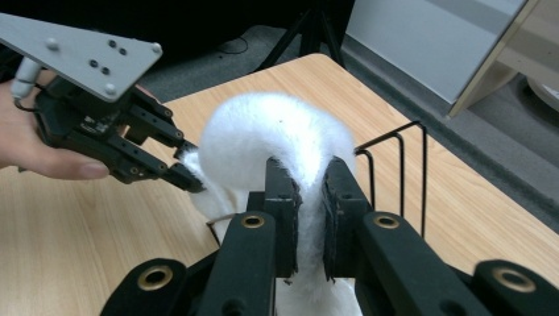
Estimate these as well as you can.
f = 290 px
**Question:** Need depth of the surface at (497, 127) from the camera.
**Answer:** 1.35 metres

**Question:** Find the distance between the surface at (269, 29) and the camera.
**Answer:** 1.86 metres

**Question:** Report the depth value at the surface at (135, 159).
**Answer:** 0.22 metres

**Question:** Estimate how far the surface at (483, 132) lies from the surface at (164, 113) in the physical scene.
**Answer:** 1.51 metres

**Question:** Please verify whether the lens is less than 0.8 metres from the surface at (495, 183).
**Answer:** No

